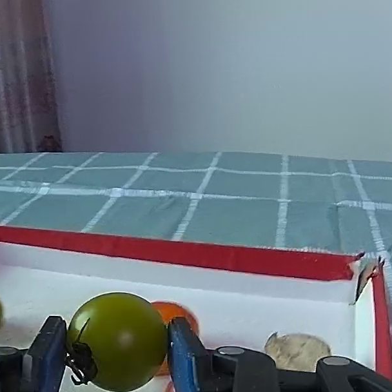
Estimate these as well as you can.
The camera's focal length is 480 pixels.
Between the spot at x=192, y=208 and the green tomato near x=120, y=341, which is at greater depth?
the spot at x=192, y=208

Guess how far the spot at x=38, y=102 is from the lens.
The spot at x=38, y=102 sits about 1410 millimeters away.

Give me the direct distance from the green tomato near x=120, y=341 to the spot at x=147, y=362.
approx 10 millimeters

What depth does the camera see the spot at x=62, y=244 at?
Somewhere near 367 millimeters.

